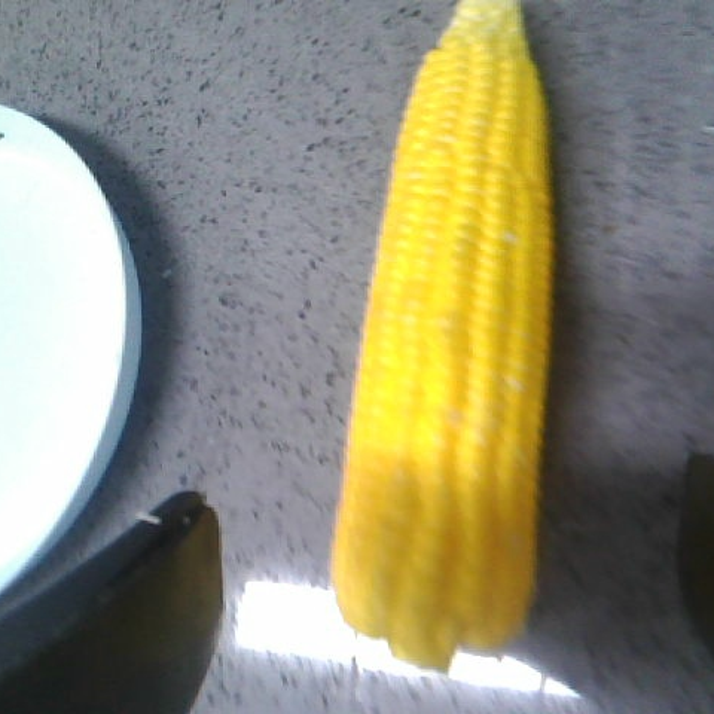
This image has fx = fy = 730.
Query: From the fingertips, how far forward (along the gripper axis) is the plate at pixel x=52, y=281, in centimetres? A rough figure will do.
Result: 14 centimetres along the approach axis.
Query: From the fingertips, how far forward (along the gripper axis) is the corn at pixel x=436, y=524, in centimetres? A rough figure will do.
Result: 4 centimetres along the approach axis.
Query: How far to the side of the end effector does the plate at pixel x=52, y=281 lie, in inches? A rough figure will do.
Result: Just about 5 inches left.
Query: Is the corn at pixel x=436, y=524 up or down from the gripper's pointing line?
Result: Move down.
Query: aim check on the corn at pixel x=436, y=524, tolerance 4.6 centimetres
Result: Yes.
